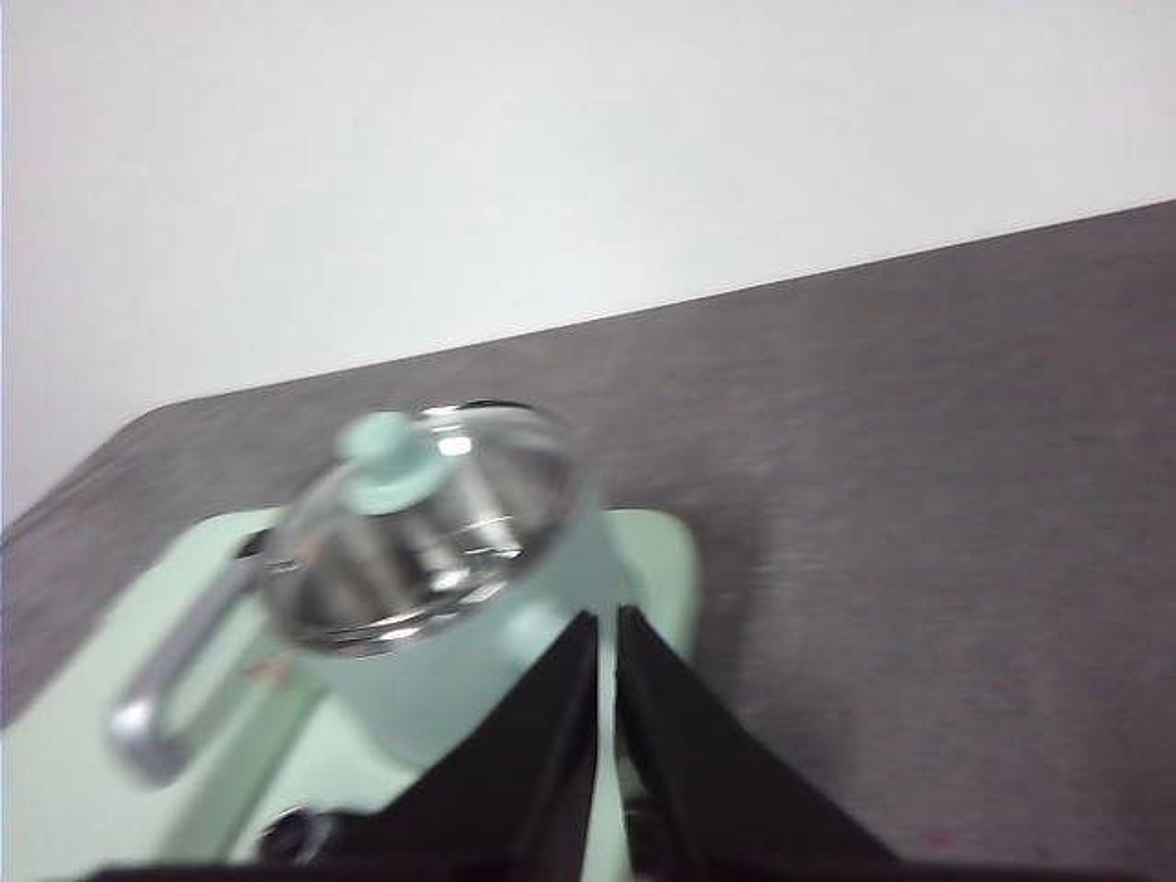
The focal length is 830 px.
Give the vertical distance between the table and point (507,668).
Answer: 10.3 cm
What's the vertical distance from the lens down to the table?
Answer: 33.4 cm
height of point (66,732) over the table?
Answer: 8.8 cm
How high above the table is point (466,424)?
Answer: 14.5 cm
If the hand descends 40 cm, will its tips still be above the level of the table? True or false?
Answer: false
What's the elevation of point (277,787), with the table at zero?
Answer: 5.5 cm
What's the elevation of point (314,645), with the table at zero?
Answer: 13.9 cm
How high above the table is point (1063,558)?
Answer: 0.0 cm
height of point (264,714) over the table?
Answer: 7.6 cm
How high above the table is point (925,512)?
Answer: 0.0 cm
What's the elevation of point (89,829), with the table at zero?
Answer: 8.7 cm
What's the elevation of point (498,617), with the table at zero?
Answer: 12.6 cm
